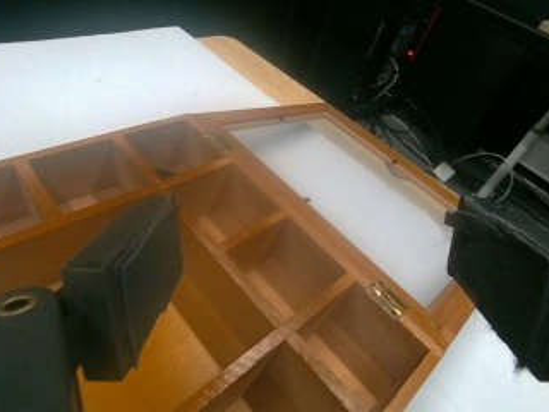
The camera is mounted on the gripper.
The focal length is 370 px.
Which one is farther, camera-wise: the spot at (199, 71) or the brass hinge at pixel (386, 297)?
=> The spot at (199, 71)
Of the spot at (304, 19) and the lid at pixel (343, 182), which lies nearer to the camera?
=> The lid at pixel (343, 182)
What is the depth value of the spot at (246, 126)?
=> 34.7 centimetres
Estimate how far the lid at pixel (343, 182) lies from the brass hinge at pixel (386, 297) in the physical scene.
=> 17.2 centimetres
